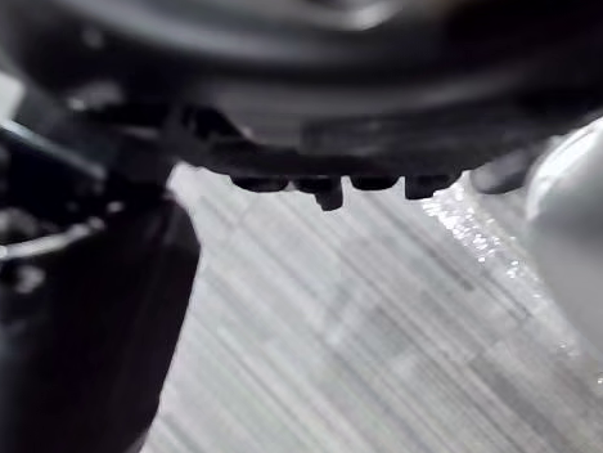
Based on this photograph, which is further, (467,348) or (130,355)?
(467,348)

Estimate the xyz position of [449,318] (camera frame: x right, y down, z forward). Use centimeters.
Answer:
(22.5, 14.1, 57.7)

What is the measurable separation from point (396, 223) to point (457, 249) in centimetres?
9.5

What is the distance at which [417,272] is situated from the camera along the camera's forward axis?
583mm

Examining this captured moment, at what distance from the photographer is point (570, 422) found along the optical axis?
0.54m

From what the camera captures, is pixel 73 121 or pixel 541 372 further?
pixel 541 372

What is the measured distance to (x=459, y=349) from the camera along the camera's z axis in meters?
0.58

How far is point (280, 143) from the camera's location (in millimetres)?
66

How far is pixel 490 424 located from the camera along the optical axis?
1.885 ft

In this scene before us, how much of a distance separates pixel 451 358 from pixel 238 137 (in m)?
0.61

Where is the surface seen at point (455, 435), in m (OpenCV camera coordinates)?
(0.248, 0.336, 0.592)

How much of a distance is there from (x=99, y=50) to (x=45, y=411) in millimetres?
46

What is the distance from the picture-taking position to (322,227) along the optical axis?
61.8cm

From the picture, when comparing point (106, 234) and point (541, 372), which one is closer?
point (106, 234)

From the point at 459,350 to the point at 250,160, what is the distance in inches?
23.67

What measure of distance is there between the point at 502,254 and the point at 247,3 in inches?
22.65

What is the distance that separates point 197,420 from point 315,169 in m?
0.80

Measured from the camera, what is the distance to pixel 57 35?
49mm

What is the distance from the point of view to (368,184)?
0.09m

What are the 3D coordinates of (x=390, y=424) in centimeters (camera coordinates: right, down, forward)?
(15.0, 33.3, 62.4)

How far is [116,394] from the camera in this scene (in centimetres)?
5.9
